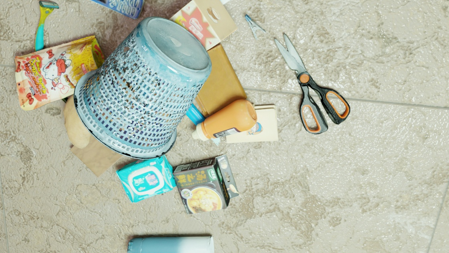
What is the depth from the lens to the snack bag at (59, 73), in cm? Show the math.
Opposite edges: (16, 84), (104, 60)
Actual span parallel to the image plane ≈ 20.2 cm
Apparent span = √((104 − 16)² + (84 − 60)²) = 91 px
Focal length ≈ 370 px
Depth = focal length × actual span / apparent span = 370 × 20.2 / 91 = 82.1 cm
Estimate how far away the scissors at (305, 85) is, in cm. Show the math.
Opposite edges: (274, 39), (346, 118)
Actual span parallel to the image plane ≈ 22.3 cm
Apparent span = √((346 − 274)² + (118 − 39)²) = 107 px
Depth = focal length × actual span / apparent span = 370 × 22.3 / 107 = 77.1 cm
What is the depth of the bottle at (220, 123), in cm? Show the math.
Opposite edges: (192, 133), (257, 116)
Actual span parallel to the image plane ≈ 14.3 cm
Apparent span = √((257 − 192)² + (133 − 116)²) = 67 px
Depth = focal length × actual span / apparent span = 370 × 14.3 / 67 = 79.0 cm
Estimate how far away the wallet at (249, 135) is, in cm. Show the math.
Opposite edges: (225, 137), (278, 137)
Actual span parallel to the image plane ≈ 11.6 cm
Apparent span = 278 − 225 = 53 px
Depth = focal length × actual span / apparent span = 370 × 11.6 / 53 = 81.0 cm
